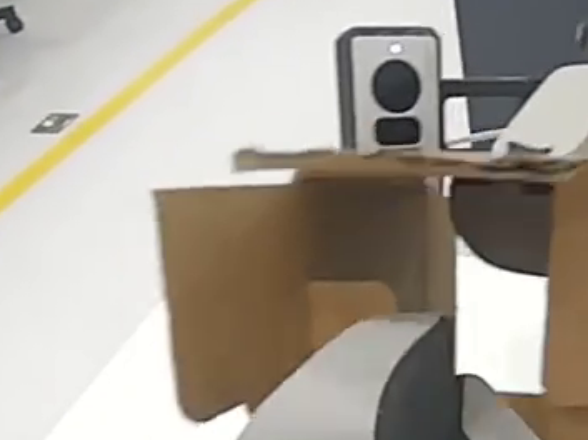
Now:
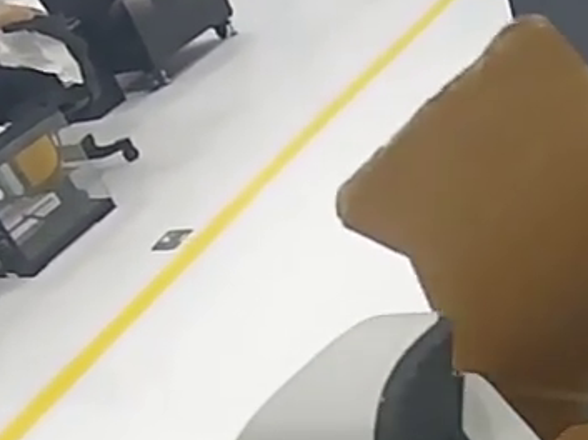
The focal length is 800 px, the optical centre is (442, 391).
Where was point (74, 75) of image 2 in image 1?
out of view
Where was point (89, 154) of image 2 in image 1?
out of view
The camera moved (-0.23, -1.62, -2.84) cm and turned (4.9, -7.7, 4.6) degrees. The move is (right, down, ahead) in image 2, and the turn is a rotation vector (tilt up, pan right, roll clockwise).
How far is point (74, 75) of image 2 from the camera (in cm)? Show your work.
Match in image 1: out of view, so can't triangulate
Depth by eye ≈ 327.3 cm
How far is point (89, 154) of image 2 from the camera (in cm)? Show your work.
Match in image 1: out of view, so can't triangulate
Depth by eye ≈ 344.5 cm
